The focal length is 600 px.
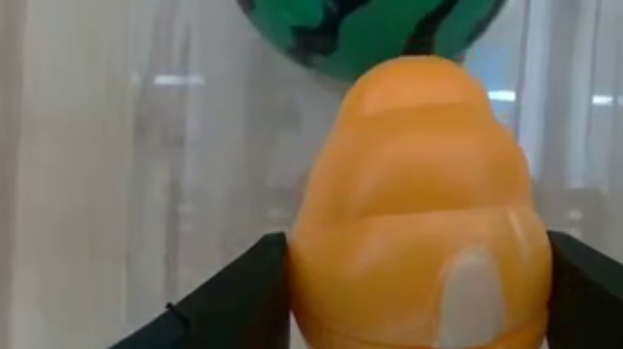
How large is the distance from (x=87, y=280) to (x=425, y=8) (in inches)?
4.65

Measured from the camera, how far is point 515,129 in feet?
0.486

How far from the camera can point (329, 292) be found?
8.8 cm

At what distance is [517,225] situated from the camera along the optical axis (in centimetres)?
8.4

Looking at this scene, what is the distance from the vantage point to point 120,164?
0.163m

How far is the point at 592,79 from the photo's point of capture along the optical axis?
145 mm

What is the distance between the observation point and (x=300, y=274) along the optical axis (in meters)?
0.093

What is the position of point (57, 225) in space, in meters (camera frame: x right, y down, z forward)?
(-0.068, 0.013, 0.166)

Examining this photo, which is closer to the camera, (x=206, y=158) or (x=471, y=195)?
(x=471, y=195)

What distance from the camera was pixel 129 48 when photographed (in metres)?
0.161

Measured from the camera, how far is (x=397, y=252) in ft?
0.270

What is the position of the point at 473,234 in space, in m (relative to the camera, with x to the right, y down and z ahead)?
(0.023, 0.008, 0.082)

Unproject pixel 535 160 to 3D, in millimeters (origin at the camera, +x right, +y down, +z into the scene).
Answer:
(57, -4, 148)

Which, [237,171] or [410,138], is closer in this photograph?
[410,138]

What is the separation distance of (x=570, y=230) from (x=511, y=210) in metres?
0.073

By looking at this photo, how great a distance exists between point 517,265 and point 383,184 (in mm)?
22

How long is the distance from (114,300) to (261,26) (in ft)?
0.304

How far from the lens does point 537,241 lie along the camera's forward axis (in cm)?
8.6

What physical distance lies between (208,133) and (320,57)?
60 millimetres

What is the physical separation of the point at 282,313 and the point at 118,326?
9.0 centimetres

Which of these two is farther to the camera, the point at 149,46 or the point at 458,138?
the point at 149,46
